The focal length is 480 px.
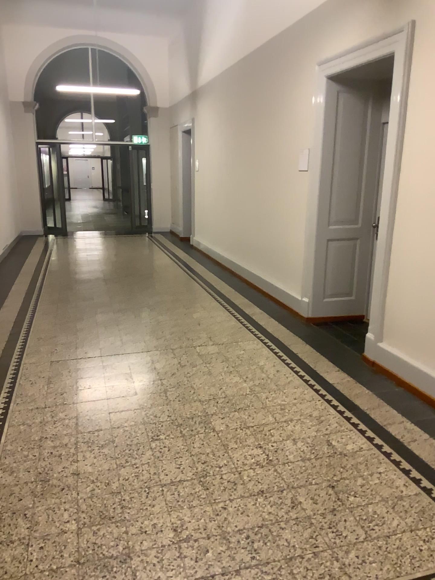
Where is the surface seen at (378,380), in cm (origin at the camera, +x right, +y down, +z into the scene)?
(119, 72, 354)

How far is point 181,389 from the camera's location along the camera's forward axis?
3.40 m

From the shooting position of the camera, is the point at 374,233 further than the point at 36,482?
Yes

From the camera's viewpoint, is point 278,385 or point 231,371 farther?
point 231,371

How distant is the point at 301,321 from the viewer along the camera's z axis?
4941mm

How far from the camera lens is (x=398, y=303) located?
3.57m

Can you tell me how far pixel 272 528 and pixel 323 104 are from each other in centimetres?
368

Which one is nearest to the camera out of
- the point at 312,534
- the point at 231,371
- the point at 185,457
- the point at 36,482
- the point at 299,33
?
the point at 312,534

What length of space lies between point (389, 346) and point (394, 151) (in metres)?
1.45

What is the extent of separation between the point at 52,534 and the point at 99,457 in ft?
1.82

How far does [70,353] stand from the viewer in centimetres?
402

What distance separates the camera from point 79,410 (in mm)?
3092

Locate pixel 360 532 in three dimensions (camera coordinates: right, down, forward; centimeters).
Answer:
(62, 107, 206)

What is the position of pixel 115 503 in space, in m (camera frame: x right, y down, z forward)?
(-0.47, 1.02, 2.23)

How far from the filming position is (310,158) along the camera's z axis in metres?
4.64

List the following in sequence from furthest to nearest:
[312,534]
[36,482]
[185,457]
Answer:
[185,457] → [36,482] → [312,534]

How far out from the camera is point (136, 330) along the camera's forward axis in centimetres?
459

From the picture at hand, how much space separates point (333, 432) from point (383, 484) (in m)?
0.51

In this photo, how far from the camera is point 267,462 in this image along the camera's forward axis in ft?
8.40

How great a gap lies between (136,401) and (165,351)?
912mm

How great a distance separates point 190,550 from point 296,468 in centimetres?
76

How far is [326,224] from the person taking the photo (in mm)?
4738

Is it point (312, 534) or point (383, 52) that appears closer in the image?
point (312, 534)
